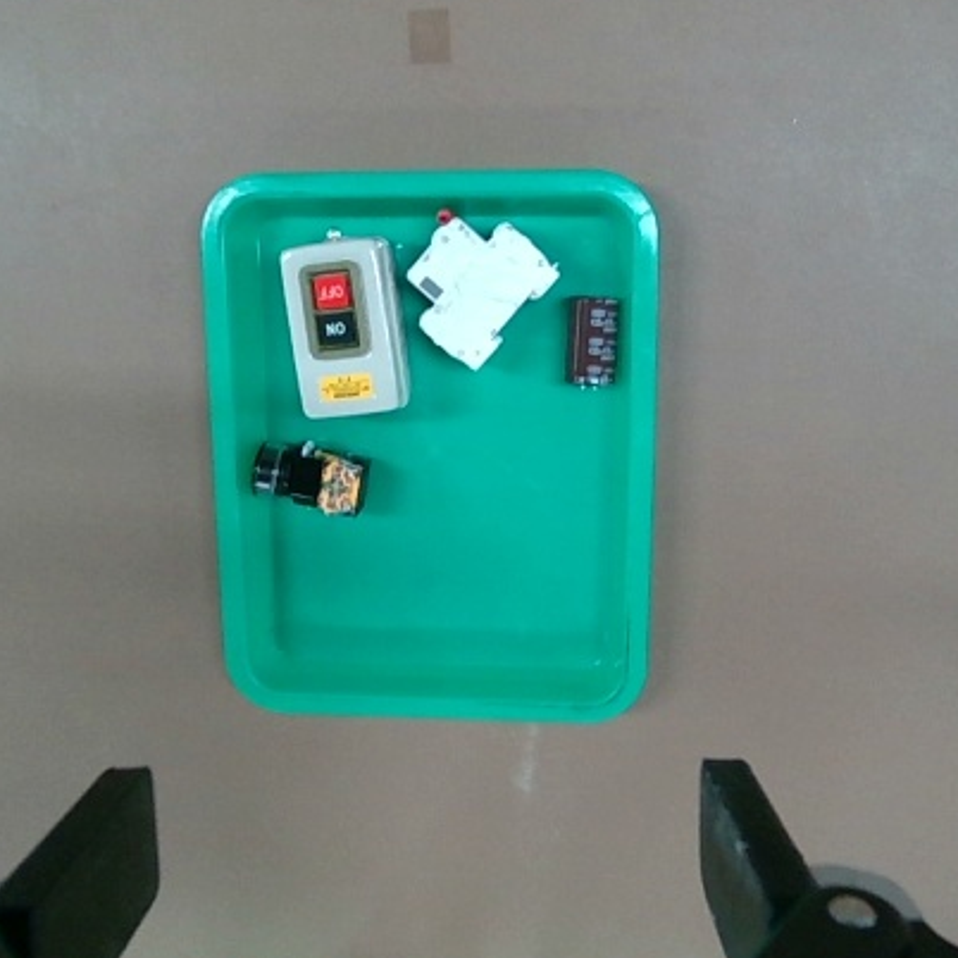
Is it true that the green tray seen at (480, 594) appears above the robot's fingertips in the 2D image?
Yes.

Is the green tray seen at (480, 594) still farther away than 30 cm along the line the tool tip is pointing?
Yes.

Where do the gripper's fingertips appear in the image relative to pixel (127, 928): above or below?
Above.

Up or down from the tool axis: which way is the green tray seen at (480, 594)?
Down.

